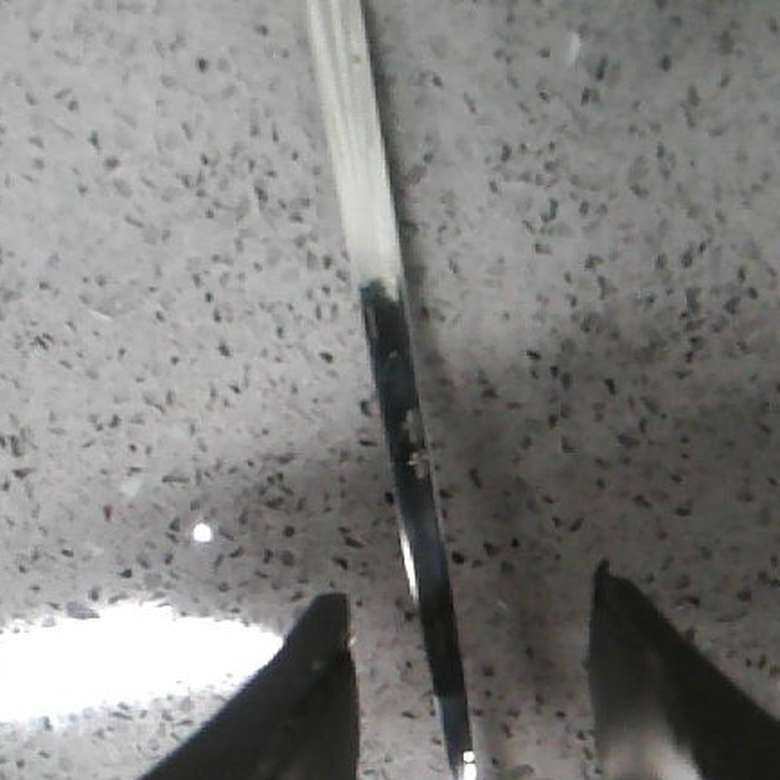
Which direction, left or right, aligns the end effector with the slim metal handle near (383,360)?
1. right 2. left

2.

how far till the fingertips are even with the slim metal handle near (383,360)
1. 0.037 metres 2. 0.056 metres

1.

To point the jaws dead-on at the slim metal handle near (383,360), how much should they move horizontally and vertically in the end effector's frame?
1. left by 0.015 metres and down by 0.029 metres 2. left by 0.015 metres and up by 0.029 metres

2.

